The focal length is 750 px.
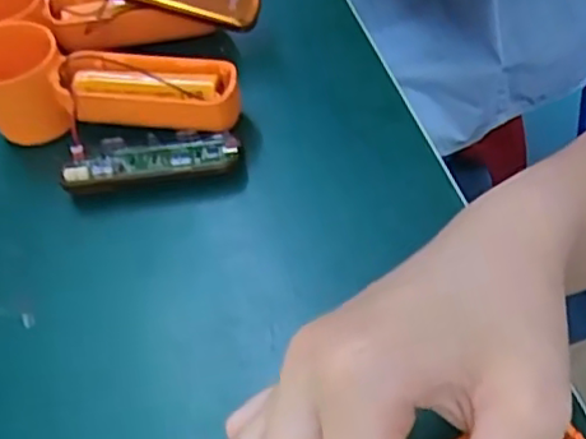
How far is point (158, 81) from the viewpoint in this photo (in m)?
0.38

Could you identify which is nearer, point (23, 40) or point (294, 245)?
point (294, 245)

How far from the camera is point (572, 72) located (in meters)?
0.74

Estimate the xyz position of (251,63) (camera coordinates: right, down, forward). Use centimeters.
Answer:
(-2.2, -8.8, 42.9)

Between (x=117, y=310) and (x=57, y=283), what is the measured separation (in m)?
0.03

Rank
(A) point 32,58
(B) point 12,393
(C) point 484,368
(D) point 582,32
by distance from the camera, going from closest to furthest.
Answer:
(C) point 484,368 < (B) point 12,393 < (A) point 32,58 < (D) point 582,32

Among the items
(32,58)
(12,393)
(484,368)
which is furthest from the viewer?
(32,58)

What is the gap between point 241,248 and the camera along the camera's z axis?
0.34 meters

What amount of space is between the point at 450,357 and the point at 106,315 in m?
0.19

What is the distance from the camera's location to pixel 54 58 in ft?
1.24

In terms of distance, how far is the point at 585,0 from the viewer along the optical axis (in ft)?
2.24

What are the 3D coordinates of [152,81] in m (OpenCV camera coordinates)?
(-0.067, -0.068, 0.380)

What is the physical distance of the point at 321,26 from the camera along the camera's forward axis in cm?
45.1

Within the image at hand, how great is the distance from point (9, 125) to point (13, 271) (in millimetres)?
79

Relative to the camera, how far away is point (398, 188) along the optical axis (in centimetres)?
35.0

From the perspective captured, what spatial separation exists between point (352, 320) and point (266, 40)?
27.8 cm

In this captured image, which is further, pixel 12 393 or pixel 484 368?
pixel 12 393

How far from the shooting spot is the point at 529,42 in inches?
27.11

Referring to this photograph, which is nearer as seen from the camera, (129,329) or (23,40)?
(129,329)

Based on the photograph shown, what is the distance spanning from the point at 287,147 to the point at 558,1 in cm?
41.5

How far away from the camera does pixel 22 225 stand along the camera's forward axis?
37.0 cm

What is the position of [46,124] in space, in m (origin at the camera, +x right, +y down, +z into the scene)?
(-0.120, -0.047, 0.393)

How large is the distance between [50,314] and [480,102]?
18.90 inches
